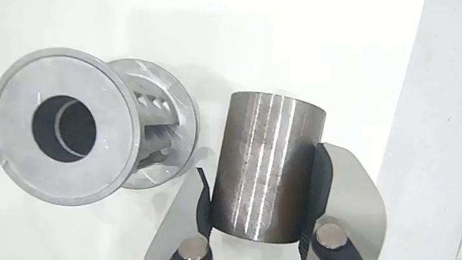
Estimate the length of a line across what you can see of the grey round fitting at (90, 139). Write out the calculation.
Actual size ≈ 4.4 cm
Opposite edges: (80, 204), (103, 61)
Size in pixels = √((103 − 80)² + (204 − 61)²) = 145 px
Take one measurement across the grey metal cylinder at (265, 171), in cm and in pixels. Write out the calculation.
Actual size ≈ 4.9 cm
Opposite edges: (252, 239), (280, 95)
Size in pixels = √((280 − 252)² + (239 − 95)²) = 147 px
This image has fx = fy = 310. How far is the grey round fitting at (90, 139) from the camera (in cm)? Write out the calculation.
Depth = focal length × actual size ÷ size in pixels = 310 × 4.4 ÷ 145 = 9.4 cm
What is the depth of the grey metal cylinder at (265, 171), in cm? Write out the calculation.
Depth = focal length × actual size ÷ size in pixels = 310 × 4.9 ÷ 147 = 10.3 cm
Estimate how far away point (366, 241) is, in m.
0.088
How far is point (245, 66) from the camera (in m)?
0.147
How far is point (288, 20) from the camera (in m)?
0.144
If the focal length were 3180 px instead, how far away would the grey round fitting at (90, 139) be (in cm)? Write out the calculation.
Depth = focal length × actual size ÷ size in pixels = 3180 × 4.4 ÷ 145 = 96.5 cm
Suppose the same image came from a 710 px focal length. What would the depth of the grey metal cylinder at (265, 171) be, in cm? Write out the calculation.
Depth = focal length × actual size ÷ size in pixels = 710 × 4.9 ÷ 147 = 23.7 cm
